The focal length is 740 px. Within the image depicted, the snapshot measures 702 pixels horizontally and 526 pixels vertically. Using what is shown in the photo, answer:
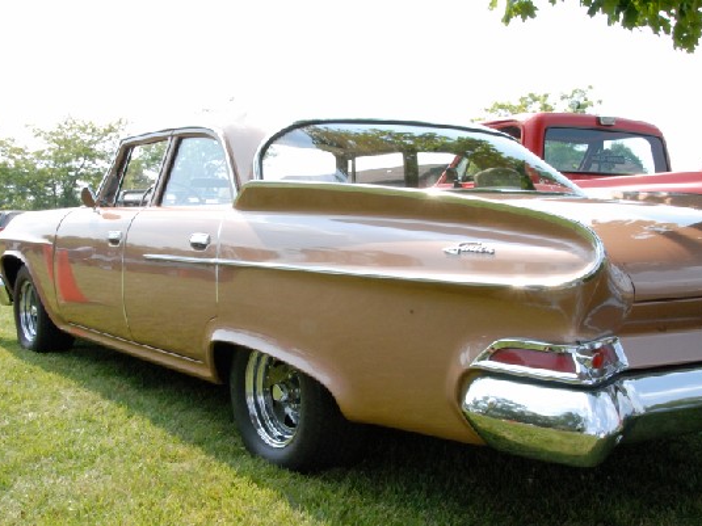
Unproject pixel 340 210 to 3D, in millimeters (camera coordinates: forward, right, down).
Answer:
(2625, -37, -186)

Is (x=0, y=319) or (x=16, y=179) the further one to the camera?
(x=16, y=179)

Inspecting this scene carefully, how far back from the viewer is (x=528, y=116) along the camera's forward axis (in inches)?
254

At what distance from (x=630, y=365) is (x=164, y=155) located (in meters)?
2.72

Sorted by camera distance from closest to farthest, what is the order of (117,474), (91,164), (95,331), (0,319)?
(117,474), (95,331), (0,319), (91,164)

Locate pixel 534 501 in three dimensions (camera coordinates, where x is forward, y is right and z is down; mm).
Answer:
(2670, 659, 857)

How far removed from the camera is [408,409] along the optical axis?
2.34 m

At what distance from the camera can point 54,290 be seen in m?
4.58

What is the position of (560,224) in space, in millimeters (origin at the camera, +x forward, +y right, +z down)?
(2093, 590, -107)

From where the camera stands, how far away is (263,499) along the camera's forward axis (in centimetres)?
264

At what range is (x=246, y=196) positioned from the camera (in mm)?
2998

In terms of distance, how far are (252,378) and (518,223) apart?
1.39 meters

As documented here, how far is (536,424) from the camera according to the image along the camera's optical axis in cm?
199

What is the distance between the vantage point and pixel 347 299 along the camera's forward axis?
247 cm

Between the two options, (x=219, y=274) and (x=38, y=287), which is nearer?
(x=219, y=274)

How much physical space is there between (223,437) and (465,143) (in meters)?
1.73

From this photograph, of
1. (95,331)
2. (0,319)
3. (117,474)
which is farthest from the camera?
(0,319)

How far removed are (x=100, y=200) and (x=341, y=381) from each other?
258cm

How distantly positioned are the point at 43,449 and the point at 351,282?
1.67 meters

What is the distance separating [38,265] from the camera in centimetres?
474

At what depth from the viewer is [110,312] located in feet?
12.9

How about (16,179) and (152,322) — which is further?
(16,179)

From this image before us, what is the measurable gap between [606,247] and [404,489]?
122cm
